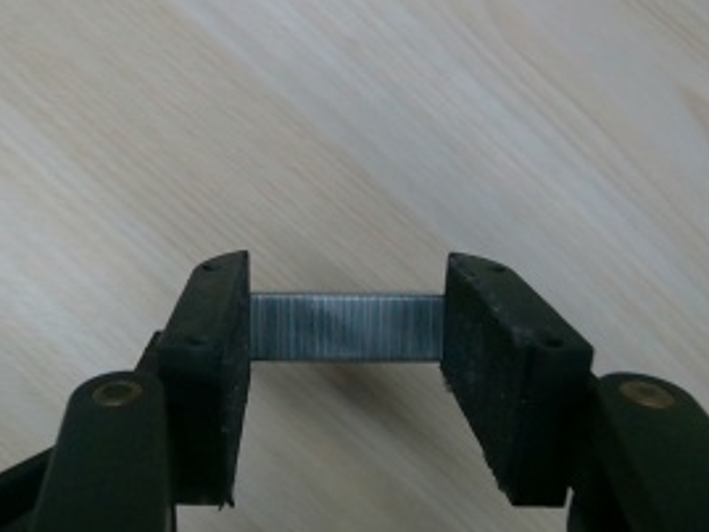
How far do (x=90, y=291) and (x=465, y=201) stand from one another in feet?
0.303

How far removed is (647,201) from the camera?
0.482 ft

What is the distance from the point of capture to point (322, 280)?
13.7 centimetres

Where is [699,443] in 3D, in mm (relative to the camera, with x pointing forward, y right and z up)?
(64, 36, -19)

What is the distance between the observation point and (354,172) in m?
0.139

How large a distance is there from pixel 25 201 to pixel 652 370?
0.513ft

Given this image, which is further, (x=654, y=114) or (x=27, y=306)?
(x=654, y=114)

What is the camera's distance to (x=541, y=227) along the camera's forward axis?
0.144 m

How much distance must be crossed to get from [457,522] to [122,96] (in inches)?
5.10

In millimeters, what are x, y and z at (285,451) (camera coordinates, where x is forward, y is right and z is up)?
(133, -16, -44)

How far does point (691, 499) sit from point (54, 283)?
127mm

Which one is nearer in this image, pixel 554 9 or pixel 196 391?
pixel 196 391

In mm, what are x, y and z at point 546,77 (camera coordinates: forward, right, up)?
(146, 47, 47)

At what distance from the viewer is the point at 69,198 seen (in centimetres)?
13.1

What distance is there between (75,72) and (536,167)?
4.52 inches

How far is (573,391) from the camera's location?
0.073m

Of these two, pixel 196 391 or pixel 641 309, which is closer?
pixel 196 391

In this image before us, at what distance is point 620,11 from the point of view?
5.90 inches

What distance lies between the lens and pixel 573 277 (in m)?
0.144

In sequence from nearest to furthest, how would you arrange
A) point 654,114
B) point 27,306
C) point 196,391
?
point 196,391 → point 27,306 → point 654,114

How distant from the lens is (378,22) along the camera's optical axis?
0.142m

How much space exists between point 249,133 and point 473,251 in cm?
6.1

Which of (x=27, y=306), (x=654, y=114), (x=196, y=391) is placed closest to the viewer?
(x=196, y=391)
